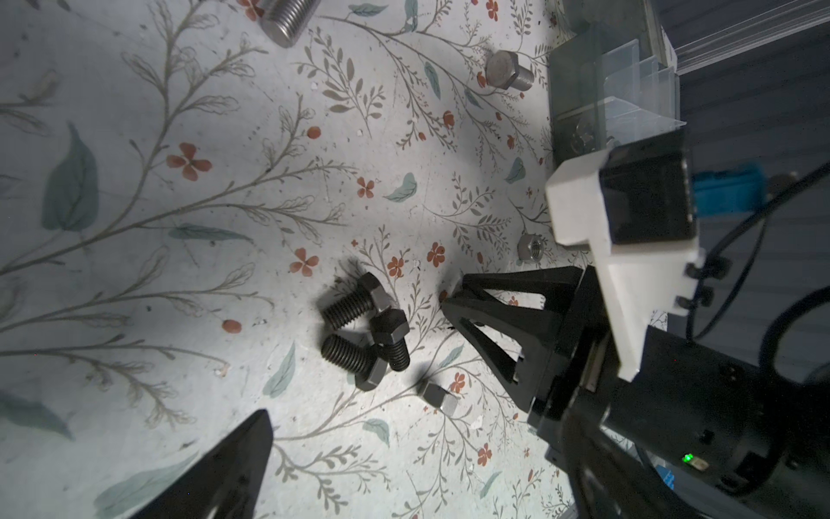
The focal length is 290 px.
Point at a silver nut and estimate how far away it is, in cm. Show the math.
Location: (433, 393)
Edge pixels: (421, 387), (455, 408)
Apparent size = √((455 − 421)² + (408 − 387)²) = 40 px
Actual size ≈ 2.5 cm
Distance from the camera = focal length × actual size ÷ apparent size = 290 × 2.5 ÷ 40 = 18.1 cm
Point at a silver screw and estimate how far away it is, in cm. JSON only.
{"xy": [505, 74], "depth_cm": 22.7}
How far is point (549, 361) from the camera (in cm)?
15.3
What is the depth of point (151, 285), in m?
0.12
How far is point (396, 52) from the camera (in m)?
0.19
